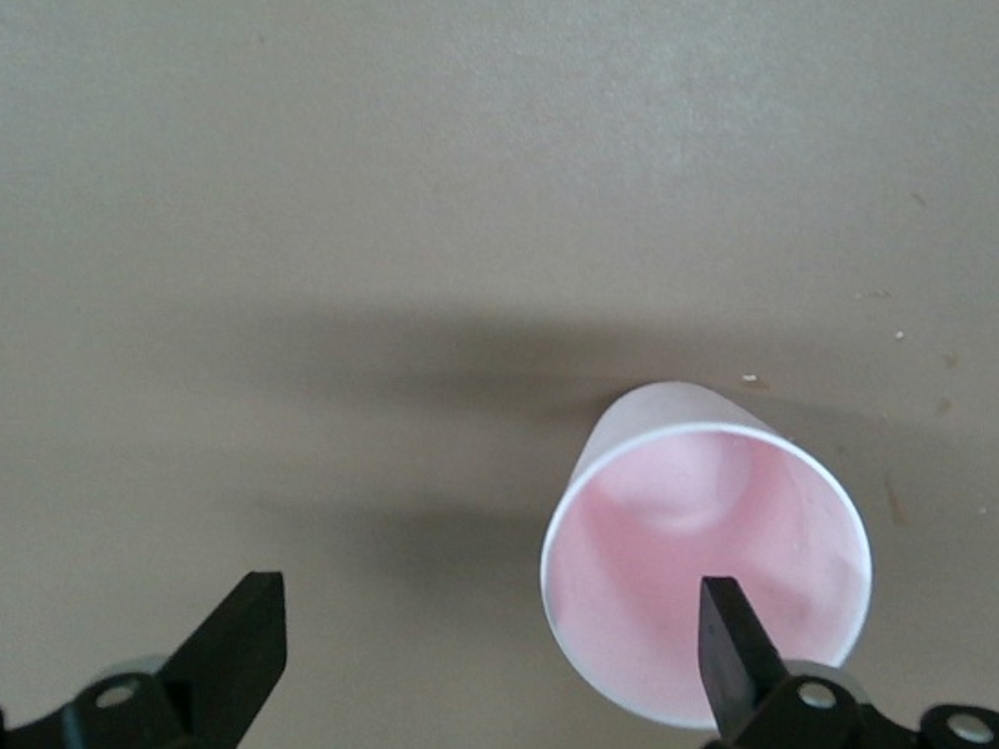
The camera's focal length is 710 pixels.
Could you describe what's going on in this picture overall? A cup with a pale outside and a pink inside sits on a plain beige-grey surface, with soft shadows stretching to its left. Two black gripper fingers reach in from the bottom of the view, one of them in front of the cup. A few small specks and marks are scattered on the surface to the right.
Robot self-check: advance 37 mm in gripper direction; still short of the cup at (704, 551)? Return JSON. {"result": true}
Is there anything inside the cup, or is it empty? It looks empty
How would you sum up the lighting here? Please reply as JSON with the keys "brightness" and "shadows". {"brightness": "dim to moderate", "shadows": "soft, falling to the left of the cup"}
For alignment with the cup at (704, 551), what lateral step should the arm take in mm? A rough figure will do. Return JSON. Use signs: + is right. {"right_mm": 64}
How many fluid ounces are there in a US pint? 16 US fluid ounces
